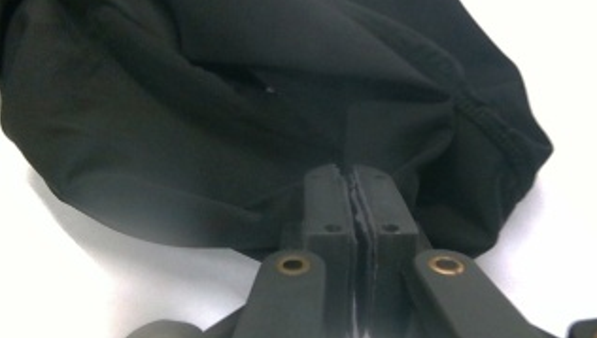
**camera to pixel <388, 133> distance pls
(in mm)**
Pixel <388, 133> sits about 132 mm away.

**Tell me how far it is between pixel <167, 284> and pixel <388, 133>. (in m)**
0.092 m or so.

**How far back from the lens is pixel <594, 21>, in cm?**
I'd say 22.0 cm.

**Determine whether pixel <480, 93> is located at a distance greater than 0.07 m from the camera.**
Yes.

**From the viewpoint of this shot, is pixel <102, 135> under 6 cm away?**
No.

